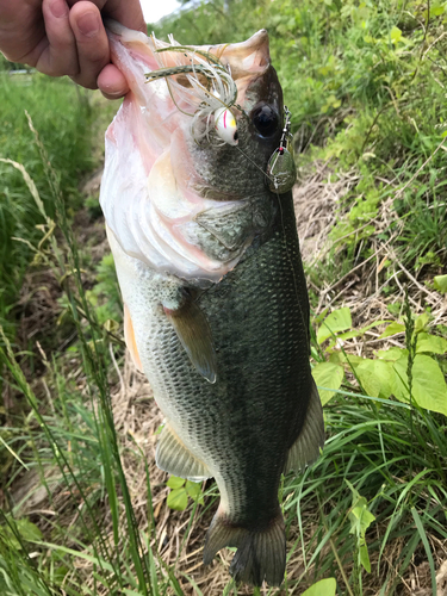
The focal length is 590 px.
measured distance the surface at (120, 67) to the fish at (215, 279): 6.3 inches
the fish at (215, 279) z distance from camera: 16.6 inches
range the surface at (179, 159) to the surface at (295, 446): 9.7 inches
